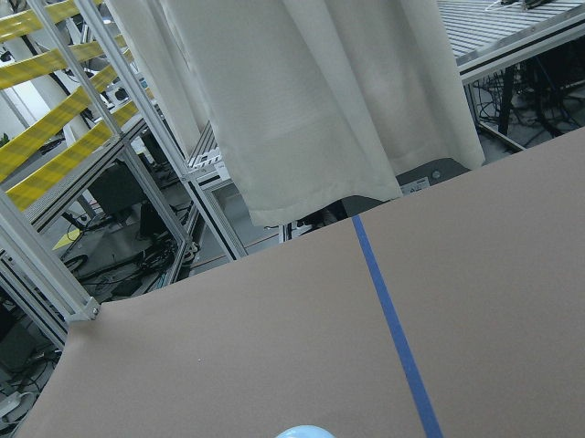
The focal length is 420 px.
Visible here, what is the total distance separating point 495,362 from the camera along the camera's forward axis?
298 millimetres

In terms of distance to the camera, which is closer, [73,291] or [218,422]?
[218,422]

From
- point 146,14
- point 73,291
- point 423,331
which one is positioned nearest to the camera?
point 423,331

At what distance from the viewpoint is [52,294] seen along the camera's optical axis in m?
0.560

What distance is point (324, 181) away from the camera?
116.4 cm

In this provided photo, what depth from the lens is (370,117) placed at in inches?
39.55

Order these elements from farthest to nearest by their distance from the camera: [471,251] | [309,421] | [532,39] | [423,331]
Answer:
[532,39] → [471,251] → [423,331] → [309,421]

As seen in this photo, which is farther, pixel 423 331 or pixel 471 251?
pixel 471 251

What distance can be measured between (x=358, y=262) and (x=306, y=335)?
106mm

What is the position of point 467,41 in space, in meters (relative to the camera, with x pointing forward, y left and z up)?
(1.118, -0.462, 0.474)

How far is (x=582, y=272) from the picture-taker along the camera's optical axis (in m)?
0.331

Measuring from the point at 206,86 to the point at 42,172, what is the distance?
1.004 metres

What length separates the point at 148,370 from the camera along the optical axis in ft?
1.505

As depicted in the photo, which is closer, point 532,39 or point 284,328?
point 284,328

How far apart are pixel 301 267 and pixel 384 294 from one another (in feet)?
0.402

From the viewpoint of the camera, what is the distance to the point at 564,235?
37.1cm

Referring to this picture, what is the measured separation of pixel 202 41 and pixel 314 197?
1.597 feet

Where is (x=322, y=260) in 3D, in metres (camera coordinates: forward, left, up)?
(0.494, -0.035, -0.046)

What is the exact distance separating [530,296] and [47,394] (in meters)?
0.517

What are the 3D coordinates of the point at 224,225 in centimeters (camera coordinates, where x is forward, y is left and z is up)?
(123.2, 19.8, -1.5)

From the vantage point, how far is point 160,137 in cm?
109.5

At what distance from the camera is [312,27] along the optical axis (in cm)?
90.8

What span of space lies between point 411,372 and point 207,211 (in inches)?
37.46
